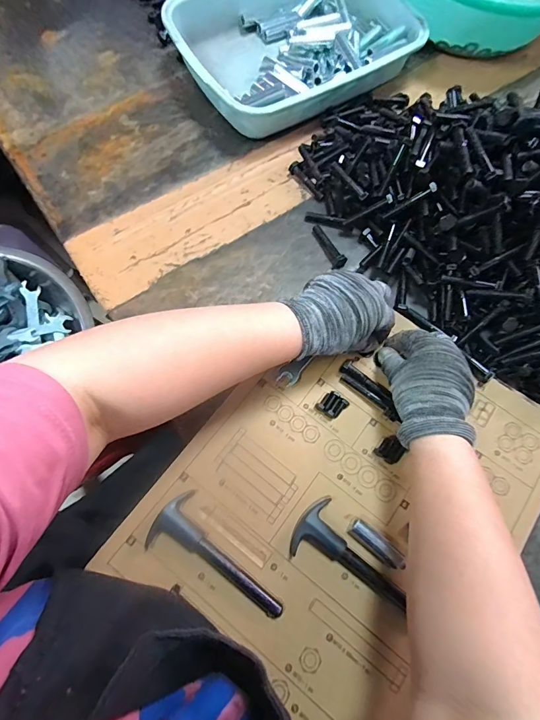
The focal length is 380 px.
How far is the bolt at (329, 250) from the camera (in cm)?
44.7
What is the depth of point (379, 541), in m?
0.33
